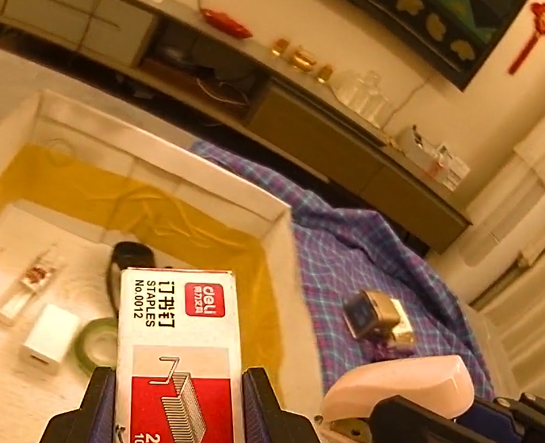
What depth would a depth sensor at the camera report for the staple box at <177, 363>? About 0.11 metres
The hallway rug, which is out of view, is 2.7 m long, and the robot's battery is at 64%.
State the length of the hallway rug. 2.7 m
For this image, determine the depth of the point at <21, 440>. About 0.19 metres
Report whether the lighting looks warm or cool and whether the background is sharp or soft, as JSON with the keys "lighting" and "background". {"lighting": "warm", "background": "soft"}
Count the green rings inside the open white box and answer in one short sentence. There is one green ring.
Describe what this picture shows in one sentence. A small box of staples is held up between dark gripper jaws in front of an open white box of small items, with a plaid cloth and a long low cabinet behind.
Give me the range from the camera to the white container at <152, 144>. About 0.30 metres
How much distance separates the camera from the point at <70, 30>? About 1.34 metres
